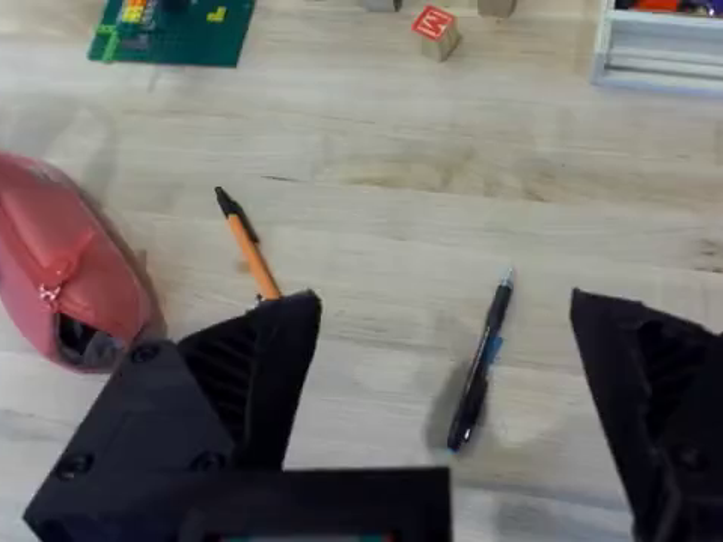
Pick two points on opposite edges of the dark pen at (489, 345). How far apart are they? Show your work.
True size ≈ 13.8 cm
Opposite edges: (454, 452), (513, 276)
Size in the image = sqrt((513 - 454)^2 + (452 - 276)^2) = 186 px
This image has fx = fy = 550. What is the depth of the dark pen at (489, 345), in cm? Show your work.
Depth = focal length * true size / size in the image = 550 * 13.8 / 186 = 40.8 cm
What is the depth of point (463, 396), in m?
0.407
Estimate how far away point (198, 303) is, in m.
0.461
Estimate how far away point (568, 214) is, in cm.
44.5
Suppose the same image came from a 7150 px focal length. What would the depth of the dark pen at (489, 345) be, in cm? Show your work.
Depth = focal length * true size / size in the image = 7150 * 13.8 / 186 = 530.5 cm
